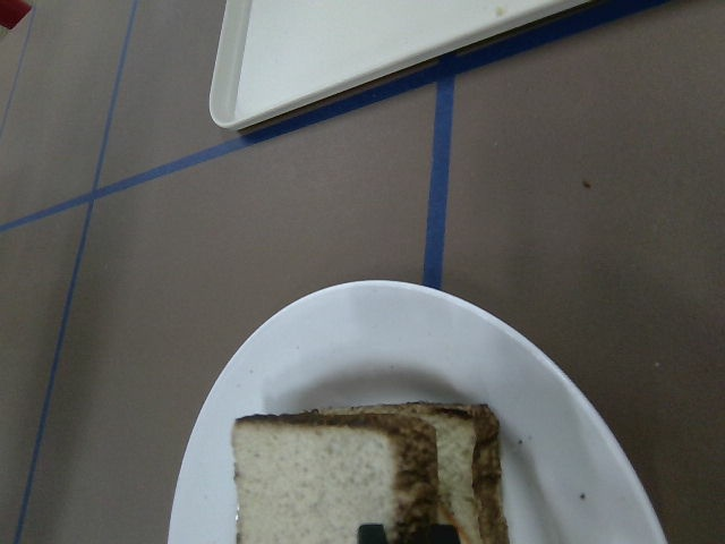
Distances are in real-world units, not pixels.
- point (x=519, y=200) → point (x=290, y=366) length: 128 millimetres
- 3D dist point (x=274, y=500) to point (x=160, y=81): 432 millimetres
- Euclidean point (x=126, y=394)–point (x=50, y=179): 355 millimetres
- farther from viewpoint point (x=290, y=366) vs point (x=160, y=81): point (x=160, y=81)
